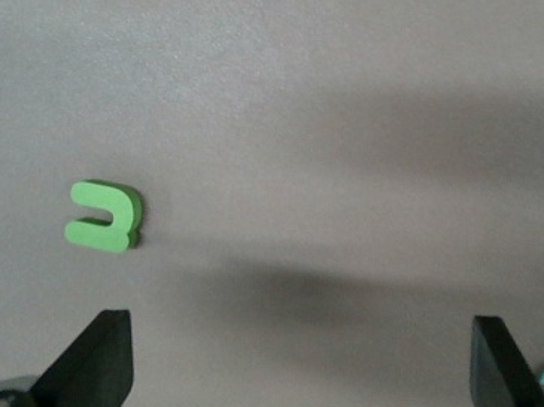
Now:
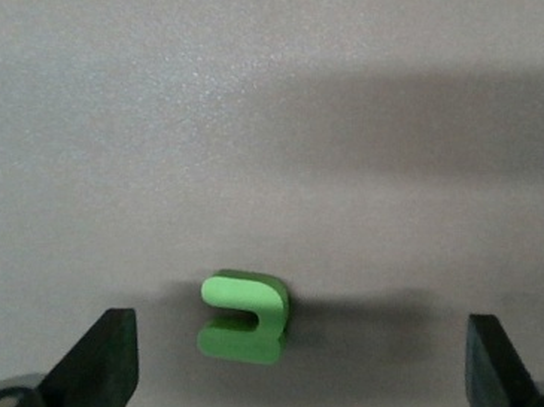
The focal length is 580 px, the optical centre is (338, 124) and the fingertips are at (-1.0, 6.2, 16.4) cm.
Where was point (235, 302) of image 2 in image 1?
[97, 202]
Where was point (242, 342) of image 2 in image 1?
[98, 233]
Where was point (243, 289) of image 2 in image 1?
[103, 193]
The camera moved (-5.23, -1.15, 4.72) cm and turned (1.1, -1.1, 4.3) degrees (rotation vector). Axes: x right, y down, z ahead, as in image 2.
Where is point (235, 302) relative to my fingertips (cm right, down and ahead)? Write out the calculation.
In image 1: (97, 202)
Lens distortion: small
Without the rotation = (97, 202) rotated by (-1.1, 1.1, -4.3) degrees = (116, 230)
Disparity in x = 116 − 235 = -119 px
Pixels from centre = 116 − 338 = -222 px
Depth = (focal length × move right − pixels from centre × move ahead) / disparity = (580 × (-5.23) − (-222) × 4.72) / (-119) = (-3033.4 − (-1047.84)) / (-119) = -1985.56 / (-119) = 16.7 cm
Right of the camera = (x − centre x) × depth / focal length = (235 − 338) × 16.7 / 580 = -3.0 cm
Down from the camera = (y − centre y) × depth / focal length = (302 − 124) × 16.7 / 580 = 5.1 cm
Offset = (right, down, depth) − fingertips = (-3.0, 5.1, 16.7) − (-1.0, 6.2, 16.4) = (-2.0, -1.1, 0.3) cm
Would the fingertips close on that exact spot? maybe
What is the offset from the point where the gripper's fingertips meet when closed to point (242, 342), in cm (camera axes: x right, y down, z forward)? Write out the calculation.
In image 1: (98, 233)
Lens distortion: small
Without the rotation = (98, 233) rotated by (-1.1, 1.1, -4.3) degrees = (119, 261)
Disparity in x = 119 − 242 = -123 px
Pixels from centre = 119 − 338 = -219 px
Depth = (focal length × move right − pixels from centre × move ahead) / disparity = (580 × (-5.23) − (-219) × 4.72) / (-123) = (-3033.4 − (-1033.68)) / (-123) = -1999.72 / (-123) = 16.3 cm
Right of the camera = (x − centre x) × depth / focal length = (242 − 338) × 16.3 / 580 = -2.7 cm
Down from the camera = (y − centre y) × depth / focal length = (342 − 124) × 16.3 / 580 = 6.1 cm
Offset = (right, down, depth) − fingertips = (-2.7, 6.1, 16.3) − (-1.0, 6.2, 16.4) = (-1.7, -0.1, -0.1) cm
Would the fingertips close on that exact spot? yes
